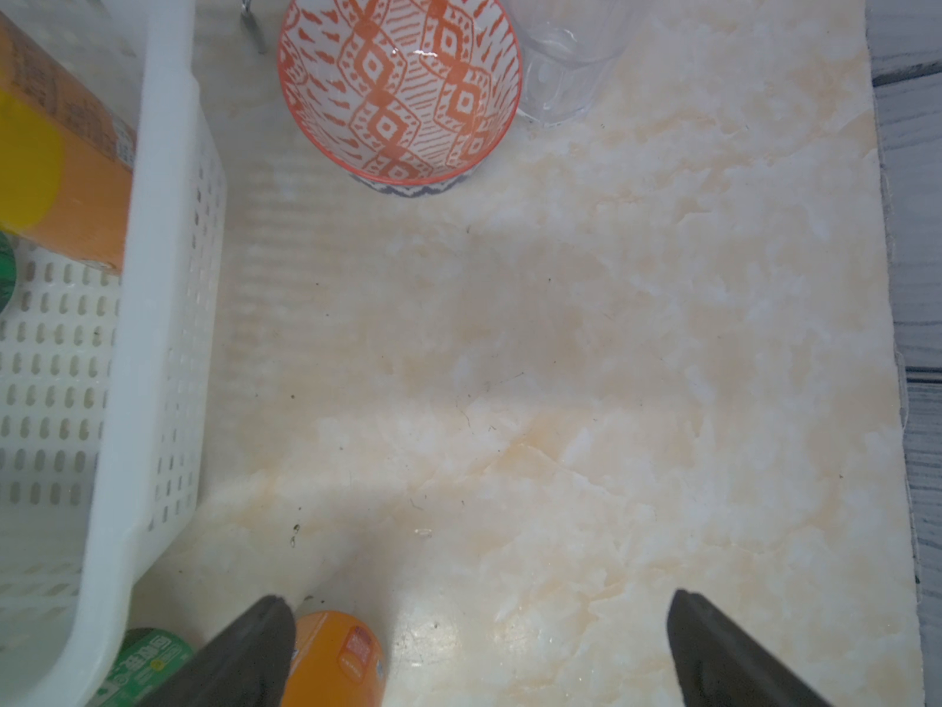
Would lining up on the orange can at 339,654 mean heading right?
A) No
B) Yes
A
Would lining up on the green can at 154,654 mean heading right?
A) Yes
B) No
B
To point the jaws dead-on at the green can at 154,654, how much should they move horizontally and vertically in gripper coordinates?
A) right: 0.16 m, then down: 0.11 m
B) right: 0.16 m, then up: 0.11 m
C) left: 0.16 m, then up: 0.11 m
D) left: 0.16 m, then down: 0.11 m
D
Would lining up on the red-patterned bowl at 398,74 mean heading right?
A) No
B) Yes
A
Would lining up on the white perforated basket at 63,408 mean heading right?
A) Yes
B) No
B
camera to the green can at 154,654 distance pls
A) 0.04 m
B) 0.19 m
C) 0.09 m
B
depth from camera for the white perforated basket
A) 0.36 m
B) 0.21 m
B
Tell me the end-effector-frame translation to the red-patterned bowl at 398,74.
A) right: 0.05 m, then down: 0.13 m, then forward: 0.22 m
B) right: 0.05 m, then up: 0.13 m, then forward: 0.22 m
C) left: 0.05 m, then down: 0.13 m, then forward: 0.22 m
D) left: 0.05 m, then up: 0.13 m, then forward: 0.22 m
D
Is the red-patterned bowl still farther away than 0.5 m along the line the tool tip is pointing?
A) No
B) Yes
A
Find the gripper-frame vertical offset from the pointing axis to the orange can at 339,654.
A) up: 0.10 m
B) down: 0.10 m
B
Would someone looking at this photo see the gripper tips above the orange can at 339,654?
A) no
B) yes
B
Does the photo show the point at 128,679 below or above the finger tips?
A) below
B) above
A
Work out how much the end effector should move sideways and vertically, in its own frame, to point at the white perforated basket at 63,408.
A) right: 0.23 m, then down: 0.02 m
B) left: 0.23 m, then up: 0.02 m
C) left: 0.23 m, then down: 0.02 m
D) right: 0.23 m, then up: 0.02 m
C
